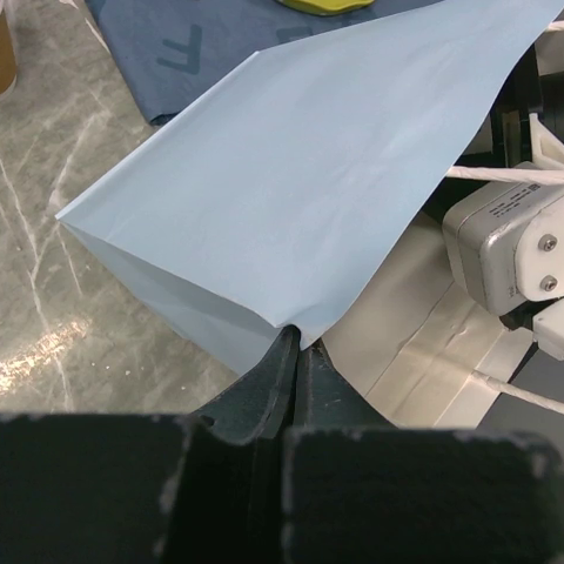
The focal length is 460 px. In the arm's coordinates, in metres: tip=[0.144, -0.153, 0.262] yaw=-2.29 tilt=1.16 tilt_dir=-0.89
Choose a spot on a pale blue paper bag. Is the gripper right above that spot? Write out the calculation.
Pale blue paper bag: at (301, 176)
Spot straight below the gripper: (205, 375)
Offset right in the picture: about 0.003 m
Offset up in the picture: about 0.066 m
Picture right, in the arm's axes = (cos(yaw), sin(yaw)) = (cos(-2.29), sin(-2.29)) = (-0.659, -0.752)
Picture up, in the arm's axes = (-sin(yaw), cos(yaw)) = (0.752, -0.659)
Move = offset right * picture right + offset up * picture up = 0.003 * (-0.659, -0.752) + 0.066 * (0.752, -0.659) = (0.048, -0.046) m
Target = tip + move = (0.144, -0.153) + (0.048, -0.046) = (0.192, -0.199) m
Distance to move = sqrt(0.048^2 + (-0.046)^2) = 0.066 m
Lined up (within 0.02 m)? 0.066 >= 0.02, so no
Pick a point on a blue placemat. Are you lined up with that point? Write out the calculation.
Blue placemat: at (169, 47)
Spot straight below the gripper: (205, 375)
Offset right in the picture: about -0.055 m
Offset up in the picture: about 0.289 m
Picture right, in the arm's axes = (cos(yaw), sin(yaw)) = (cos(-2.29), sin(-2.29)) = (-0.659, -0.752)
Picture up, in the arm's axes = (-sin(yaw), cos(yaw)) = (0.752, -0.659)
Move = offset right * picture right + offset up * picture up = -0.055 * (-0.659, -0.752) + 0.289 * (0.752, -0.659) = (0.254, -0.149) m
Target = tip + move = (0.144, -0.153) + (0.254, -0.149) = (0.398, -0.302) m
Distance to move = sqrt(0.254^2 + (-0.149)^2) = 0.294 m
Lined up (within 0.02 m)? 0.294 >= 0.02, so no
